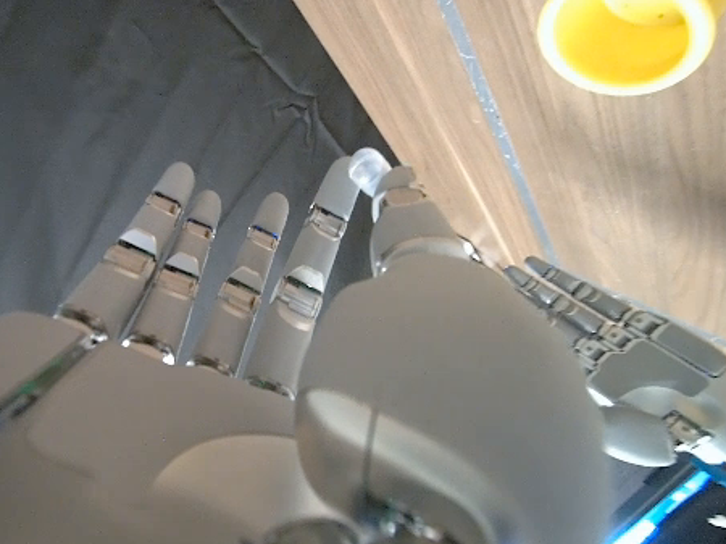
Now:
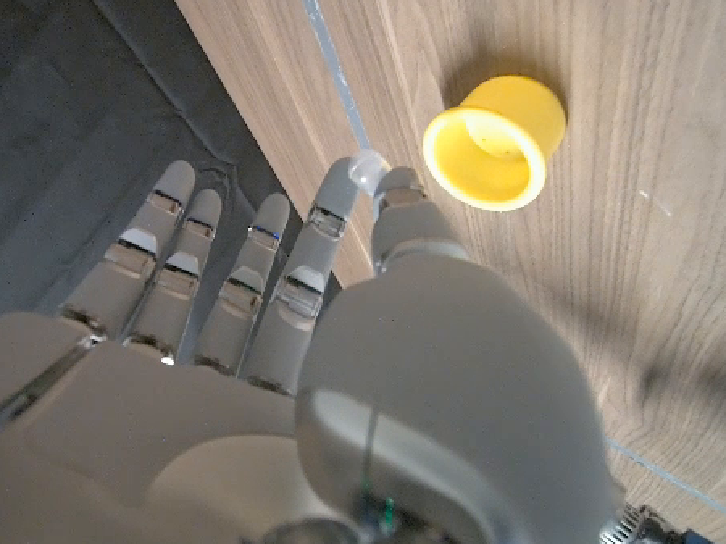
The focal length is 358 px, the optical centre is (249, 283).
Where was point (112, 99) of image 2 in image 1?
[191, 47]
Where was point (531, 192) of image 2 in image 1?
[690, 64]
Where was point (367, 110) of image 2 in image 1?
[467, 2]
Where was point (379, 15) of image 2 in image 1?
out of view
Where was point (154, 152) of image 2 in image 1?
[233, 96]
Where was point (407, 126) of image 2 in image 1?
[519, 11]
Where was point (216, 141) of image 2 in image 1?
[295, 73]
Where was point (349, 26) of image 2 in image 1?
out of view
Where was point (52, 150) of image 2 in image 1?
[144, 109]
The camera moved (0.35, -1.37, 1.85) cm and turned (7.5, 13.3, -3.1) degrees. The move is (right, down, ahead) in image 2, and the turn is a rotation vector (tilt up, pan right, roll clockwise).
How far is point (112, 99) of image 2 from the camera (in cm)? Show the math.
In image 1: (191, 47)
Lens distortion: small, but non-square pixels can throw off triangulation
Depth by eye ≈ 51.0 cm
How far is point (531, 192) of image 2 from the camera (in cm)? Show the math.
In image 1: (690, 64)
Lens distortion: small, but non-square pixels can throw off triangulation
Depth by eye ≈ 24.2 cm
